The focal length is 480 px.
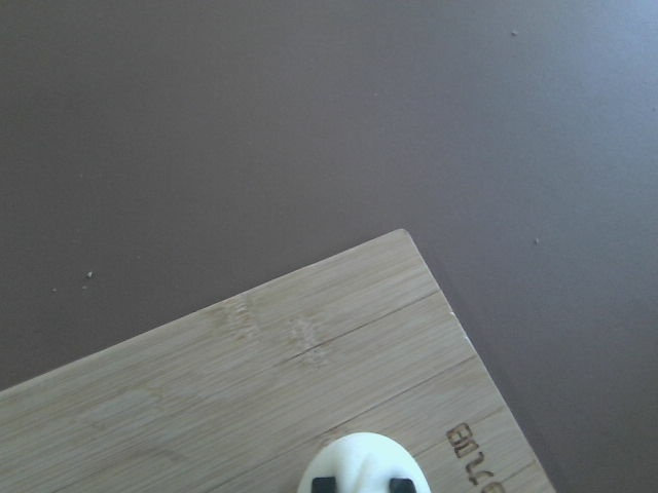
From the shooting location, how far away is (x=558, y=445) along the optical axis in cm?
21.2

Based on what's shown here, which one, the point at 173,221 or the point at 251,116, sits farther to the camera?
the point at 251,116

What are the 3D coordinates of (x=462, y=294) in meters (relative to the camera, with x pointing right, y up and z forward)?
(0.064, -0.022, 0.233)

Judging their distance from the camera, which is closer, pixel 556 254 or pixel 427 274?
pixel 427 274

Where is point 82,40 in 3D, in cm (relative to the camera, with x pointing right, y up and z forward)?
(-13.7, 11.6, 26.5)

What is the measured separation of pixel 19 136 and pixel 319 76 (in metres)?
0.159

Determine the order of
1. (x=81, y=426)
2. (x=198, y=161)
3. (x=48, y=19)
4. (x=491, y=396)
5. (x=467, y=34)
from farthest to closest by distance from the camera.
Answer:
(x=467, y=34), (x=48, y=19), (x=198, y=161), (x=491, y=396), (x=81, y=426)

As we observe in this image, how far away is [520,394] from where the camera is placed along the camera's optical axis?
21.8 centimetres

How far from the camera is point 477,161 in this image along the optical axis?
10.46 inches

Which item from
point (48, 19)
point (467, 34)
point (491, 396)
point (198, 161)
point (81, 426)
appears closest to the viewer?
point (81, 426)

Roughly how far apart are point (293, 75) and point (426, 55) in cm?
8.4

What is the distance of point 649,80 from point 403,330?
0.248 metres

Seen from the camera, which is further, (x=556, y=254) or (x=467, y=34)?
(x=467, y=34)

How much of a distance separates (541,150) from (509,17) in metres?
0.104

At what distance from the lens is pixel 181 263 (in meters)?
0.220

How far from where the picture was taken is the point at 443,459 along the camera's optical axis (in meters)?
0.198

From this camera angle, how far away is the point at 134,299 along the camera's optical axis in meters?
0.211

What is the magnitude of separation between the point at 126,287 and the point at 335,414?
4.22 inches

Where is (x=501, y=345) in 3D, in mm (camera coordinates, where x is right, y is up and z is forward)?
(81, -45, 225)

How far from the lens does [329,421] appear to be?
19.5 cm

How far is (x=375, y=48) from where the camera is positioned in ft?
0.950

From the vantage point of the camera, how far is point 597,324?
238 millimetres

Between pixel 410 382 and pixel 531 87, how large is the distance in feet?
0.657
